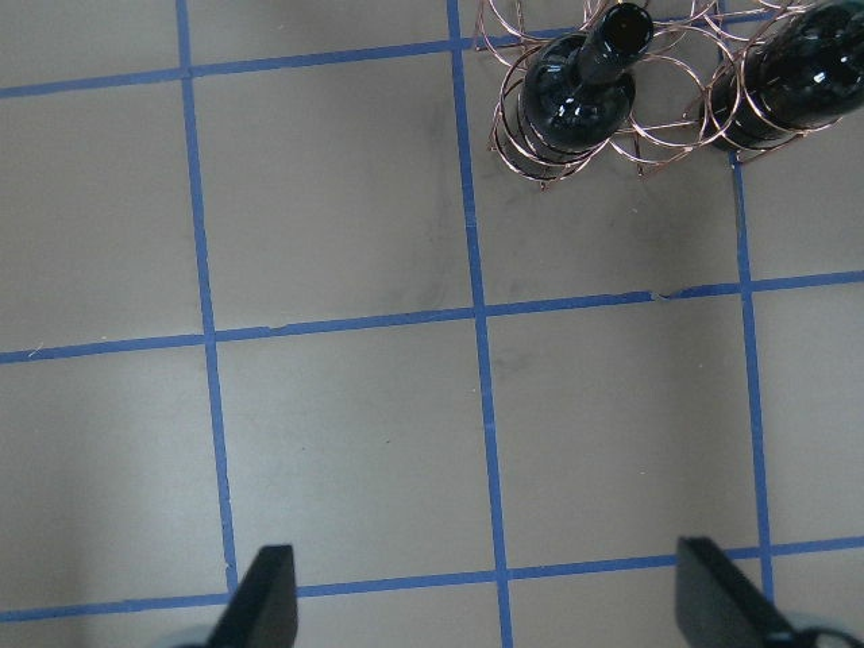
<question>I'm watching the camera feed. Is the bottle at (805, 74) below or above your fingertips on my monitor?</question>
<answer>Above.</answer>
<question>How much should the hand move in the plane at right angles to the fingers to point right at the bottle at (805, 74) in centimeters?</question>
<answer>22.2 cm to the right and 19.4 cm up.</answer>
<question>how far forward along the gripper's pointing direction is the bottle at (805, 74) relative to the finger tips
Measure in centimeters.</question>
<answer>25.2 cm.</answer>
